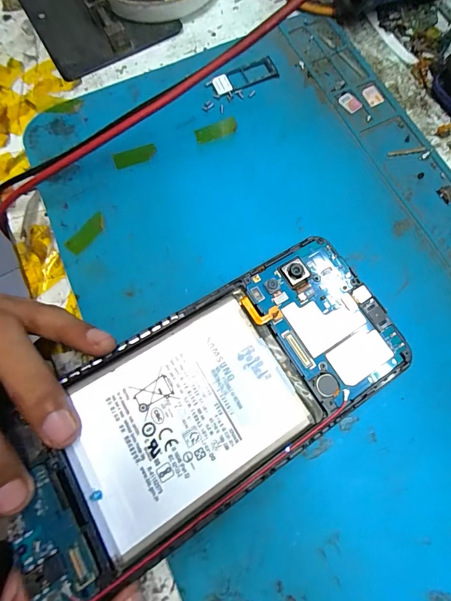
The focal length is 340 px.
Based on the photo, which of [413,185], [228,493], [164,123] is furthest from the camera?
[164,123]

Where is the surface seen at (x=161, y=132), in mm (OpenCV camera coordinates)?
(-33, -95, 186)

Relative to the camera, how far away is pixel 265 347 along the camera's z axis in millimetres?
139

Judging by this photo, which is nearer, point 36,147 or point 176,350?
point 176,350

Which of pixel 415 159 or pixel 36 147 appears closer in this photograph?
pixel 415 159

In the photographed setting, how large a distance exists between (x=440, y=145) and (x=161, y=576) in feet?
0.781

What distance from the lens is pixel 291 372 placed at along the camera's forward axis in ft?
0.453

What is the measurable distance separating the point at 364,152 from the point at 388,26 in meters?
0.091

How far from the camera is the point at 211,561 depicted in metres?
0.139

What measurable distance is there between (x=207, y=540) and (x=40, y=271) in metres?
0.140

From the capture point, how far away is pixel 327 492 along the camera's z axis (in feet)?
0.458

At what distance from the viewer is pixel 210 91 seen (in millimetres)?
187

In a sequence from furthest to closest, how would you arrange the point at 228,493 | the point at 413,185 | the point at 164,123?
the point at 164,123
the point at 413,185
the point at 228,493

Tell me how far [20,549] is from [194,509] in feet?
0.182

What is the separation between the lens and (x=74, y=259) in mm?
175

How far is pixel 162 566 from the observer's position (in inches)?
5.58

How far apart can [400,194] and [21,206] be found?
0.197 metres

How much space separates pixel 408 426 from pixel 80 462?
12.8cm

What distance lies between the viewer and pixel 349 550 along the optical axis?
0.134 meters

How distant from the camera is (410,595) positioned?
127mm

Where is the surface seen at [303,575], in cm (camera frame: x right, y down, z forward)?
(3.1, 10.2, 13.4)

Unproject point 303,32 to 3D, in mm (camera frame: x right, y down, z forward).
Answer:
(50, -167, 191)
